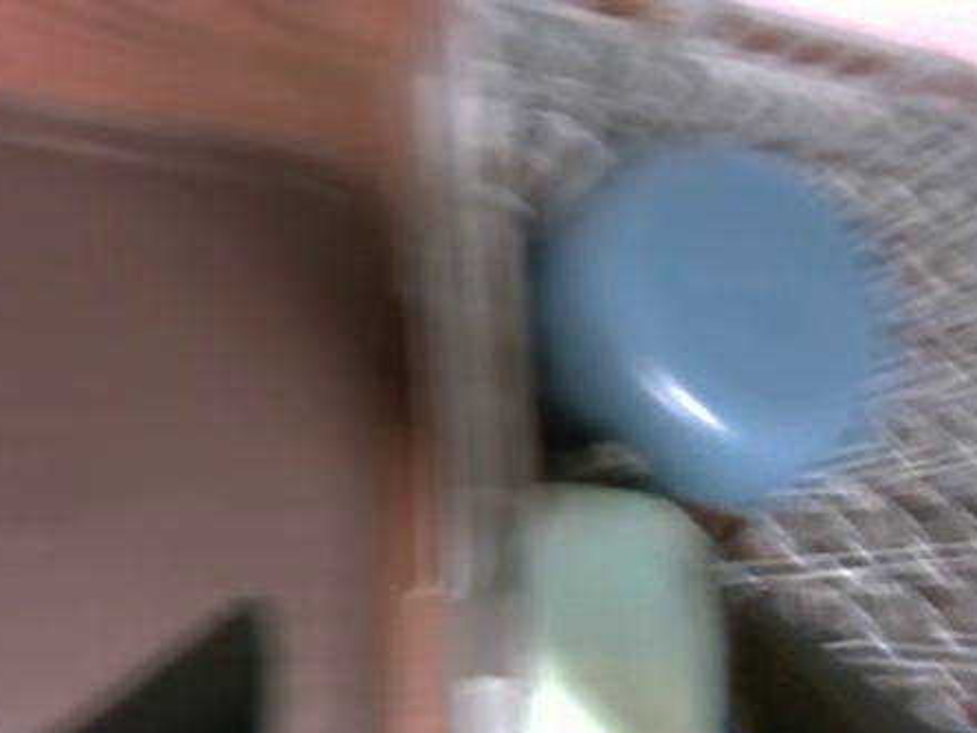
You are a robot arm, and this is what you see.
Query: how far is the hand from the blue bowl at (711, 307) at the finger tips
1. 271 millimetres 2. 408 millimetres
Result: 1.
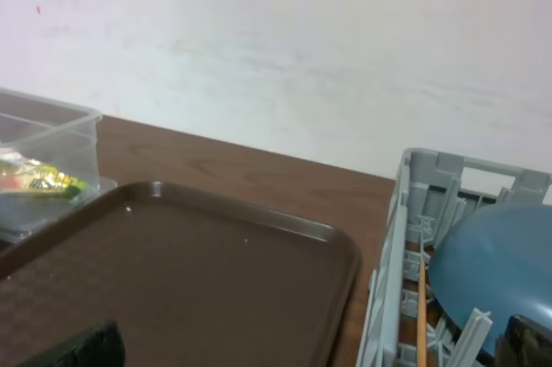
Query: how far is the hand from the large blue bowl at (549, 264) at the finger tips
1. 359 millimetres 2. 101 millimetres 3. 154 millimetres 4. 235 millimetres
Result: 4.
